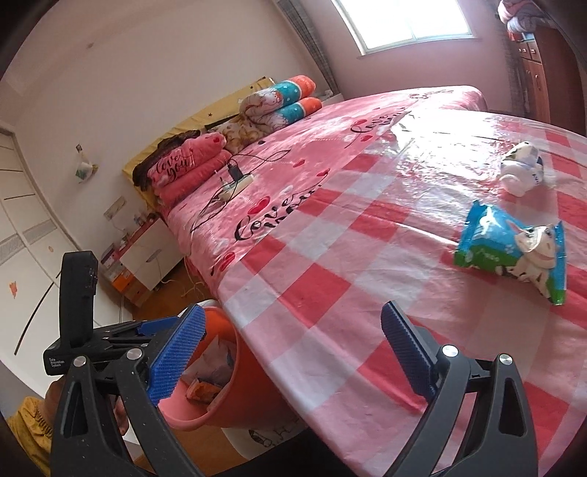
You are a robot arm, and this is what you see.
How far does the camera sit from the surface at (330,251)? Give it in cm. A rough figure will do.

The depth is 24 cm.

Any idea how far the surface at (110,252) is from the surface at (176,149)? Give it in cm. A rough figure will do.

Around 108 cm, point to point.

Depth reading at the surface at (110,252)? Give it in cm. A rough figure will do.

150 cm, roughly.

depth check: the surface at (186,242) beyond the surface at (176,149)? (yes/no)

no

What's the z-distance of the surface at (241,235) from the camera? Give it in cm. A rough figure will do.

Approximately 59 cm.

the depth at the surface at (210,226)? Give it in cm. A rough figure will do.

The surface at (210,226) sits about 75 cm away.

